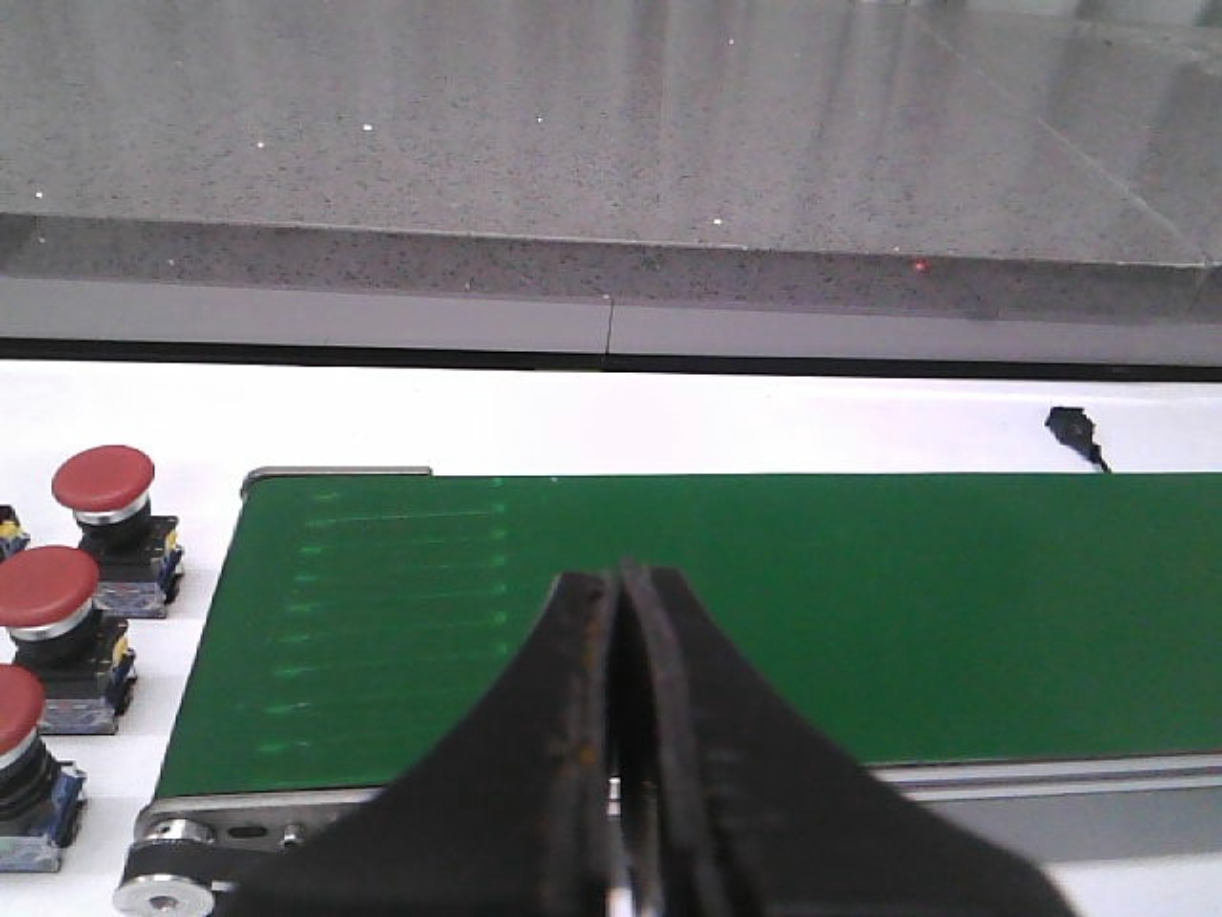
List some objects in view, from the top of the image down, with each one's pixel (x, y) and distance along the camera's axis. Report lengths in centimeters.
small black tool: [1072, 426], 59.4 cm
red and black button: [104, 484], 38.5 cm
red and black button: [46, 595], 33.8 cm
green board: [354, 619], 34.9 cm
red and black button: [21, 696], 30.6 cm

